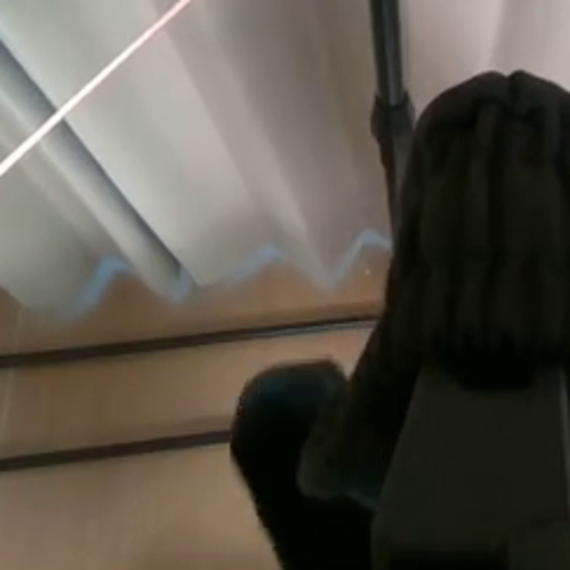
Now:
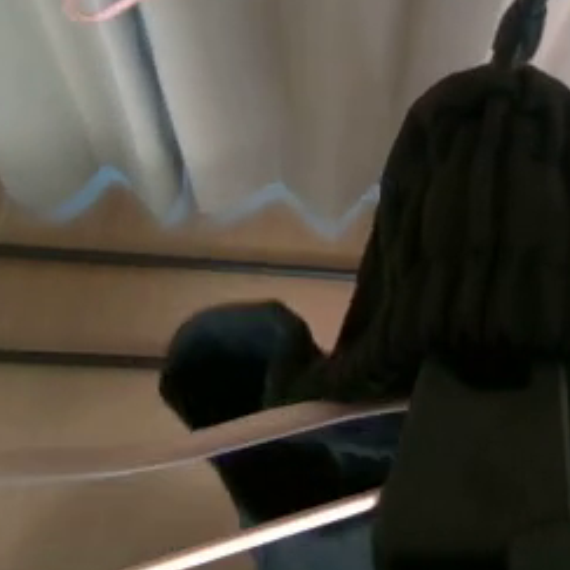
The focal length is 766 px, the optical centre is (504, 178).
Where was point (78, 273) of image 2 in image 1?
[98, 367]
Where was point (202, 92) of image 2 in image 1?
[164, 187]
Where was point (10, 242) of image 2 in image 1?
[30, 350]
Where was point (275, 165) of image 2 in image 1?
[261, 231]
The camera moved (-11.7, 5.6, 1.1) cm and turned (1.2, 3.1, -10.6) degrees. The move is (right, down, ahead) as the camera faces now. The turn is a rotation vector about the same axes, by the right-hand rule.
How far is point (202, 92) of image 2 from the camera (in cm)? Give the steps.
Same point in image 1: (164, 187)
Lens distortion: small
Without the rotation = (164, 187) rotated by (-1.2, -3.1, 10.6) degrees = (116, 135)
Parallax in x = 116 - 202 = -86 px
Pixels from centre = 116 - 504 = -388 px
Depth = (focal length * move right - pixels from centre * move ahead) / parallax = (766 * (-11.7) - (-388) * 1.1) / (-86) = (-8962.2 - (-426.8)) / (-86) = -8535.4 / (-86) = 99.2 cm
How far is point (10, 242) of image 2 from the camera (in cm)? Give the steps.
Same point in image 1: (30, 350)
Lens distortion: too large to triangulate
Estimated depth: about 121.2 cm
